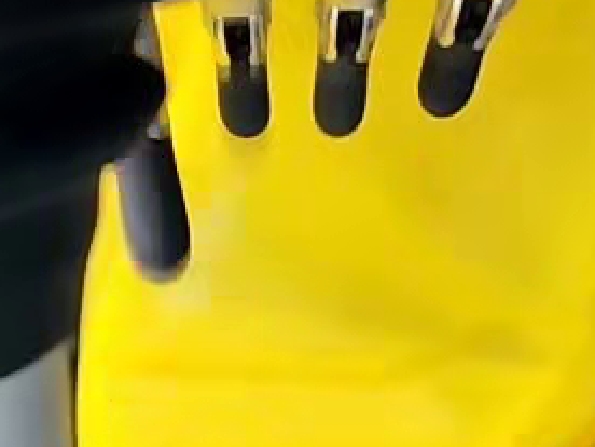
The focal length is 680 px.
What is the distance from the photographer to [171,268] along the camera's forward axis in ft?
0.41

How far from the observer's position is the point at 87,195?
60mm

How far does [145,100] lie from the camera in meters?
0.07

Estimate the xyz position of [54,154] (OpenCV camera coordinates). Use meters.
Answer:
(-0.020, -0.006, 0.054)

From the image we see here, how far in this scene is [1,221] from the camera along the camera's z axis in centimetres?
5.2

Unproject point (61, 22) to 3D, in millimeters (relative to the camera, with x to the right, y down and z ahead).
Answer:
(-18, -16, 52)

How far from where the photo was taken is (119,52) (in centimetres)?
6.1

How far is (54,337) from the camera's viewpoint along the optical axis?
0.200 feet

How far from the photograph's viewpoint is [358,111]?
16.5 cm

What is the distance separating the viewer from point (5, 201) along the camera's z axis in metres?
0.05

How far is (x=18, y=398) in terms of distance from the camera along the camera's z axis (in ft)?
0.19
